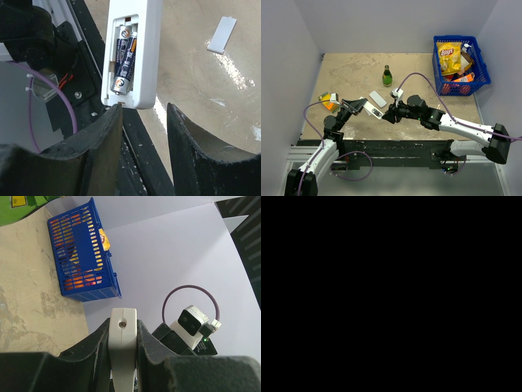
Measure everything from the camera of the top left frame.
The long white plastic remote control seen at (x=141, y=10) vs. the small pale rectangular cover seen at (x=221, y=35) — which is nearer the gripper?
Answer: The answer is the long white plastic remote control.
